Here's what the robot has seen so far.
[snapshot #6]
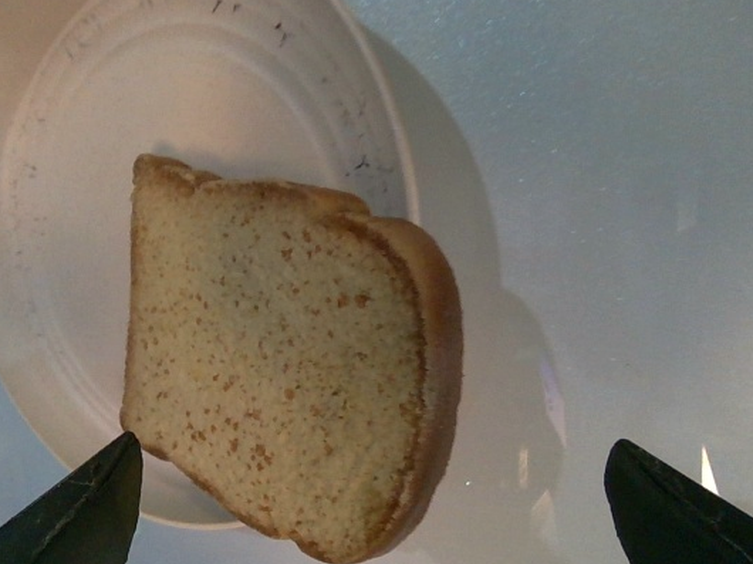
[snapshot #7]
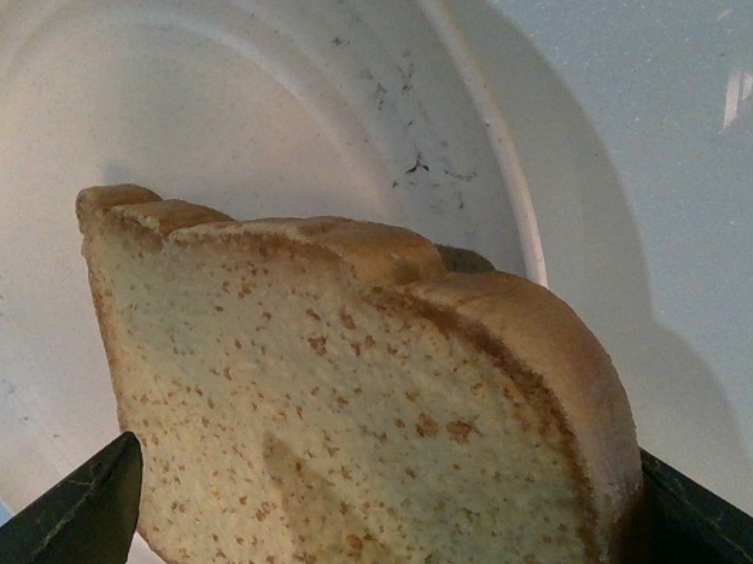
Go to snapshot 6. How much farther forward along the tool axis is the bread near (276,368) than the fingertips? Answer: 7.0 centimeters
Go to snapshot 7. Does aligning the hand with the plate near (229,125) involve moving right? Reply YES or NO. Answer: NO
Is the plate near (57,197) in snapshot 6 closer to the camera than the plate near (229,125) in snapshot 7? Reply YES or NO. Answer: NO
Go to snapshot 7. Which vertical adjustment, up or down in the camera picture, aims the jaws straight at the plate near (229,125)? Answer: Up
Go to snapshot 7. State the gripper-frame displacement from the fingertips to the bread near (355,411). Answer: 0.3 centimeters to the left, 0.6 centimeters up and 0.6 centimeters forward
